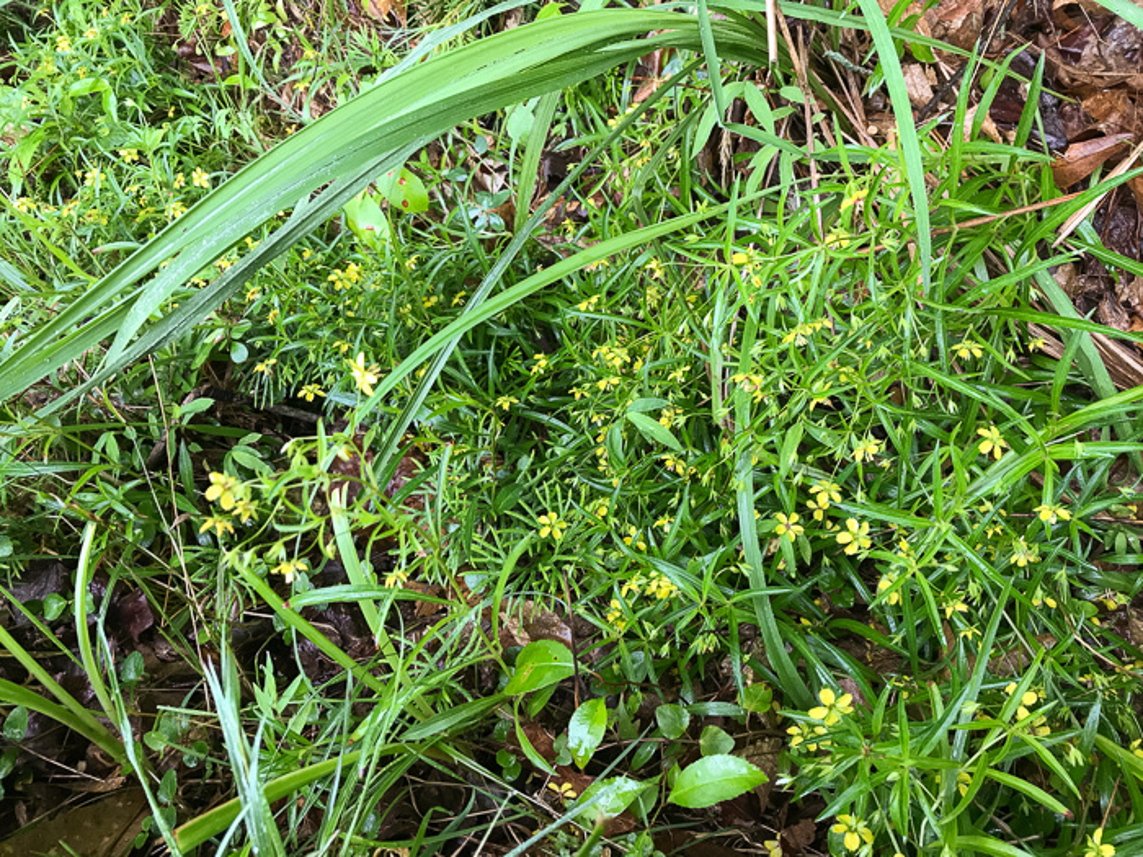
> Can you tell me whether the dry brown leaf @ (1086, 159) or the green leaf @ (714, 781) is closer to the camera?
The green leaf
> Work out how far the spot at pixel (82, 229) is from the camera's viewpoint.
78.3 cm
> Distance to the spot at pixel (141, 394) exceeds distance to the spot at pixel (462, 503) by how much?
10.8 cm
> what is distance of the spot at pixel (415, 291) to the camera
65.6 cm
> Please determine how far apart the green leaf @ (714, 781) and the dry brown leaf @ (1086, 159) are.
54.1 cm
